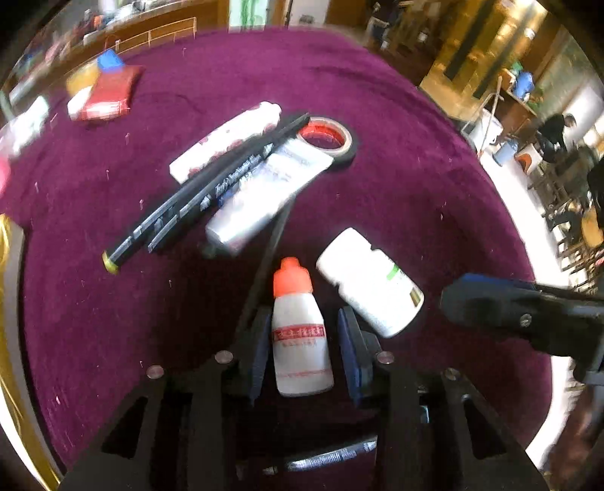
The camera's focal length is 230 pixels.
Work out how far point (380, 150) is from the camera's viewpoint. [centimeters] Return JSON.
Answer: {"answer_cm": 19.5}
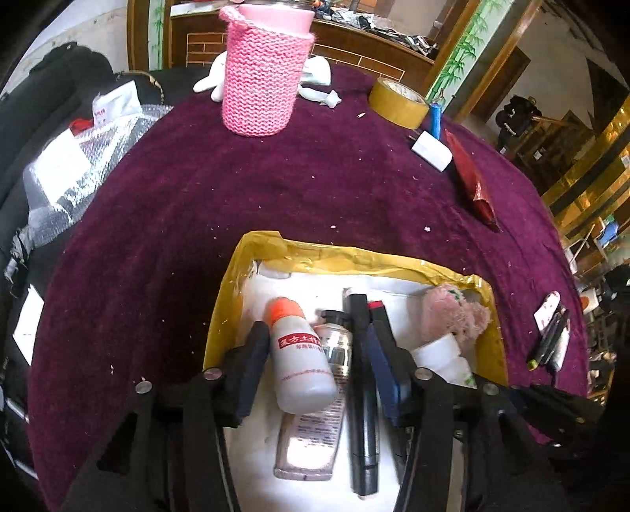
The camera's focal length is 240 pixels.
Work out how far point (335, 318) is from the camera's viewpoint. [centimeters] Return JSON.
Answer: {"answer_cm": 13.8}
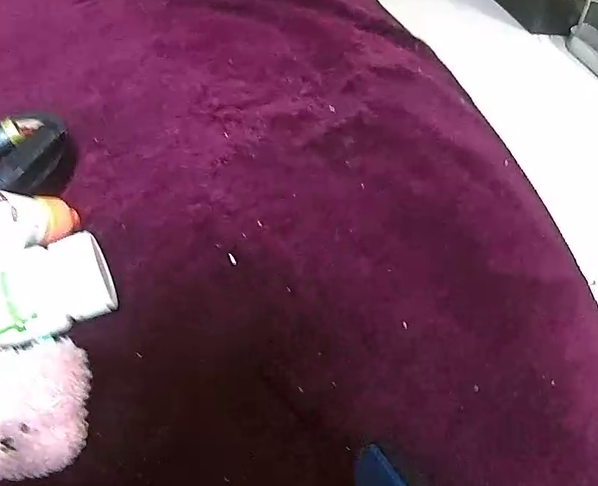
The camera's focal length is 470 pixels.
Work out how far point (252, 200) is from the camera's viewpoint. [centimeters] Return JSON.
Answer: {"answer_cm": 19.8}
